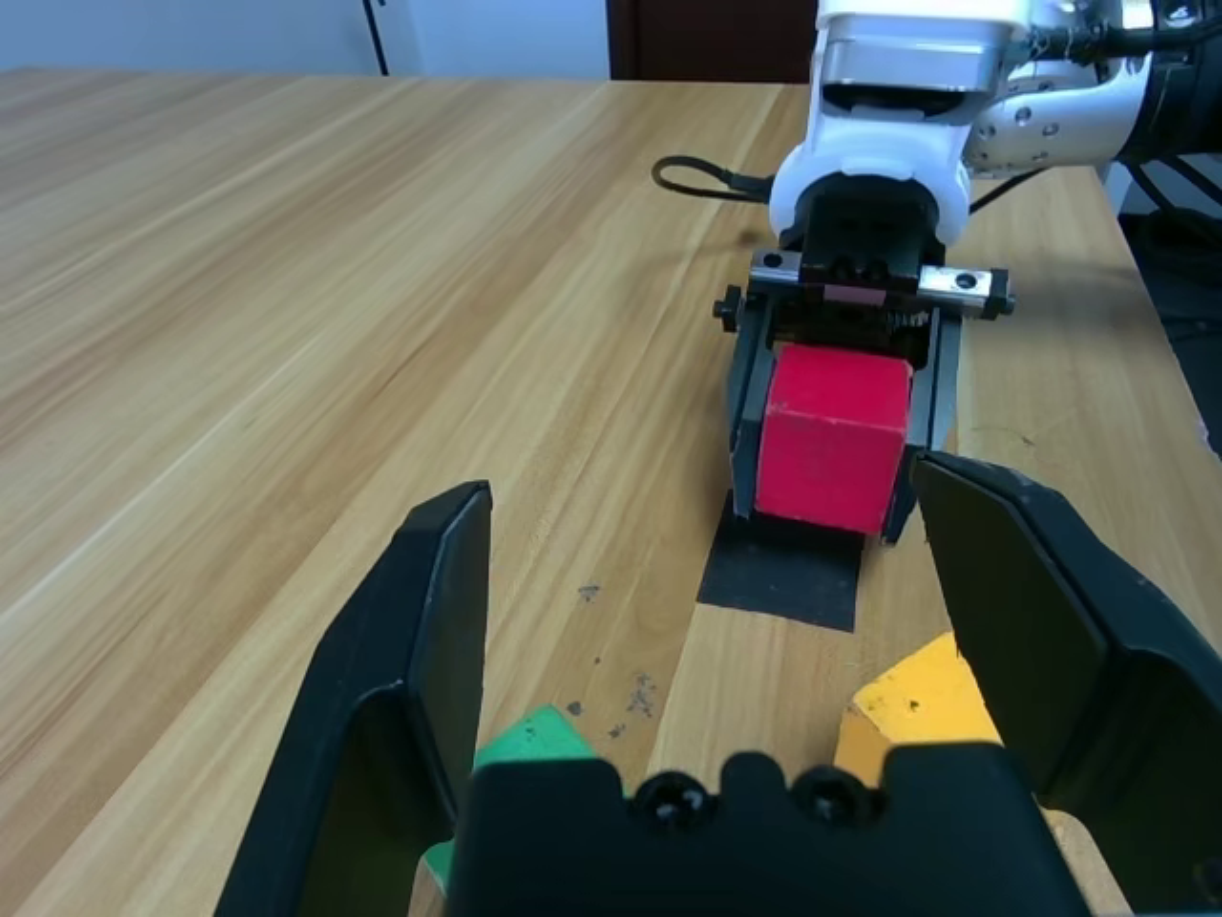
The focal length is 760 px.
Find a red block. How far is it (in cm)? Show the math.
Pixel: (837, 402)
Edge pixels: (817, 524), (848, 351)
Size in the image = sqrt((848 - 817)^2 + (524 - 351)^2) = 176 px
Physical size ≈ 5.5 cm
Depth = focal length * physical size / size in the image = 760 * 5.5 / 176 = 23.8 cm
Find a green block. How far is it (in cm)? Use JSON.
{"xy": [541, 736], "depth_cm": 16.7}
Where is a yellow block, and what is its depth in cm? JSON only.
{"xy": [927, 698], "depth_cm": 17.0}
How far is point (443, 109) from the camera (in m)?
0.663
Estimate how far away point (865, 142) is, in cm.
24.0
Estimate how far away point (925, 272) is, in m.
0.235
